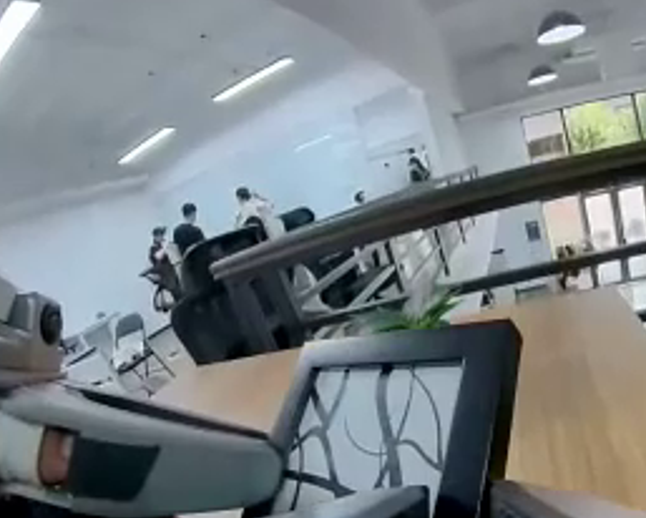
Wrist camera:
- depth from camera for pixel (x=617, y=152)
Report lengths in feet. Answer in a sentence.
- The estimated depth of pixel (x=617, y=152) from the camera is 2.0 ft.
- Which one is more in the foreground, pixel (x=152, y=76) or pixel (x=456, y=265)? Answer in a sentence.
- Between pixel (x=152, y=76) and pixel (x=456, y=265), the lens is nearest to pixel (x=456, y=265).
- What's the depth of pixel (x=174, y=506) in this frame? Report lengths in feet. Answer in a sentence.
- In camera coordinates, pixel (x=174, y=506) has a depth of 0.4 ft.
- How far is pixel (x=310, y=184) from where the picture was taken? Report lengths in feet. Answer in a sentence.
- The camera depth at pixel (x=310, y=184) is 19.7 ft.
